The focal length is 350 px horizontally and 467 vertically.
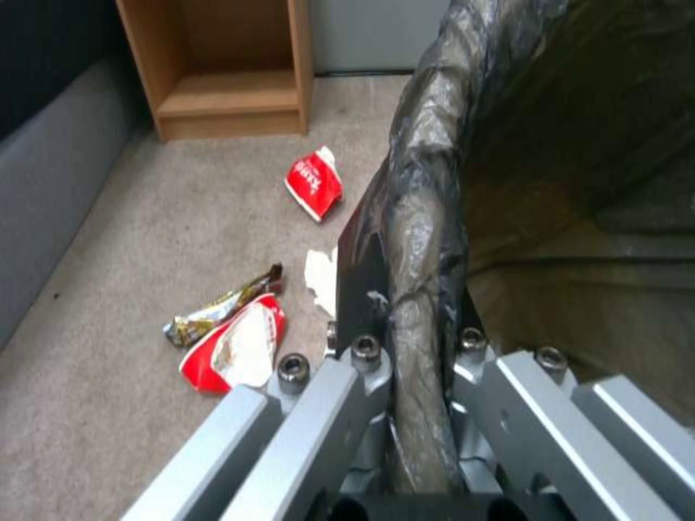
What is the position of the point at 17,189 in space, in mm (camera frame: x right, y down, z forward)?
(-539, -90, 571)

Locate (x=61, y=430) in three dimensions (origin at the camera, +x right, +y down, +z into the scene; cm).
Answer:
(-39.1, 17.3, 47.8)

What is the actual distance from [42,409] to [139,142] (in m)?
0.601

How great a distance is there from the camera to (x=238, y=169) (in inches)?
33.51

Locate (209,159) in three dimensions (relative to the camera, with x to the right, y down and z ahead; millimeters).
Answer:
(-344, -196, 884)

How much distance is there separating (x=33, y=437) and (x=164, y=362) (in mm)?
172

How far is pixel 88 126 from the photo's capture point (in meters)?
0.746

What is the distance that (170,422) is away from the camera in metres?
0.482

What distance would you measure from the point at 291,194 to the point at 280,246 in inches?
5.42

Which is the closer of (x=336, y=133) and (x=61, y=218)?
(x=61, y=218)

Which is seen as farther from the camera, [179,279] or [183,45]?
[183,45]

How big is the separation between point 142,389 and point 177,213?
334mm

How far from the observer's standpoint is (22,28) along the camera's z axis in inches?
22.99

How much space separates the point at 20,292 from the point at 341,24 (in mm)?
932

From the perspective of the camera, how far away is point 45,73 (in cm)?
62.9

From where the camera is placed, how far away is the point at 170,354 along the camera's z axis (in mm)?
547

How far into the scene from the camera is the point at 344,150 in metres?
0.896

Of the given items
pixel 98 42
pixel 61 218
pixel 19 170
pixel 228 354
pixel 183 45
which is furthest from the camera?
pixel 183 45

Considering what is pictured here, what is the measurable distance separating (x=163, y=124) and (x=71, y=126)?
24.8cm

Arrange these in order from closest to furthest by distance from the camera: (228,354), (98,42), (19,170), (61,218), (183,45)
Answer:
(228,354), (19,170), (61,218), (98,42), (183,45)

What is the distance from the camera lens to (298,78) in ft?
2.879

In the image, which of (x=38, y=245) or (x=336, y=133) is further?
(x=336, y=133)

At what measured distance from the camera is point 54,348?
1.828ft
